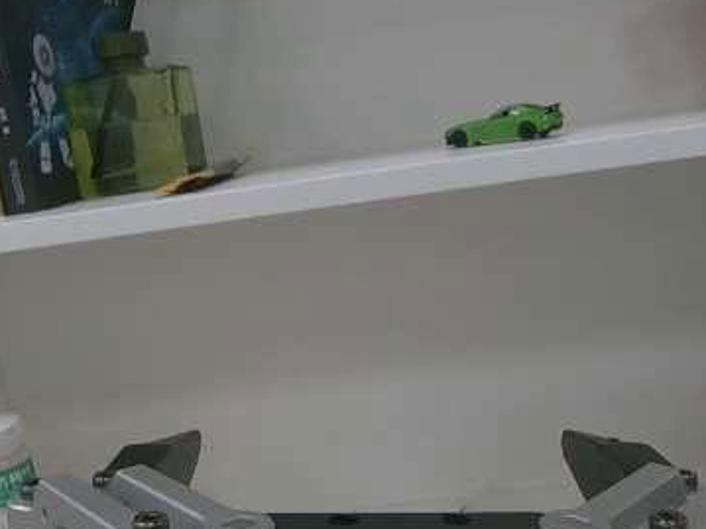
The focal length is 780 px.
Query: The point at column 162, row 333 is how far from the camera? Answer in millimeters. Just the number.
Result: 734
Query: Please report the distance between the lens and the point at column 594, row 225. Answer in millimeters. Just the number.
Result: 700
Query: Give the depth of the point at column 246, row 67 relative to the camera. Answer in millimeters. Just the number.
Result: 684
Query: Give me the range from the camera to the point at column 236, row 124. Answer in millimeters. Just the number.
Result: 694
